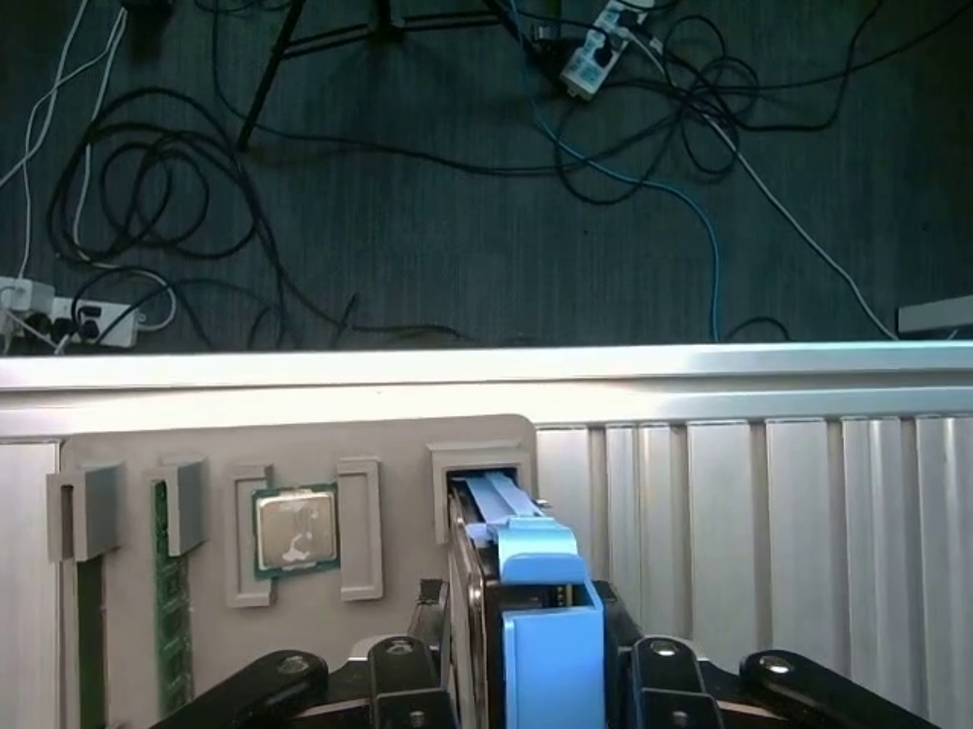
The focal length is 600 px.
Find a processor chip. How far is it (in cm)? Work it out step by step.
Pixel: (297, 529)
Endpoints: (255, 534), (338, 528)
Size in pixels = √((338 - 255)² + (534 - 528)²) = 83 px
Real size ≈ 3.4 cm
Distance = focal length × real size / size in pixels = 600 × 3.4 / 83 = 24.6 cm
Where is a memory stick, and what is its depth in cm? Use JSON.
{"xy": [172, 609], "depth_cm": 24.5}
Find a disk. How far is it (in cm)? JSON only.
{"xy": [525, 524], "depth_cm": 14.1}
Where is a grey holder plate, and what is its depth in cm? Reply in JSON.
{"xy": [306, 447], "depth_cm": 26.7}
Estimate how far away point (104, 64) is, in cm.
109.7
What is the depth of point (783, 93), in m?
1.18
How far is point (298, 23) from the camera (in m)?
1.11
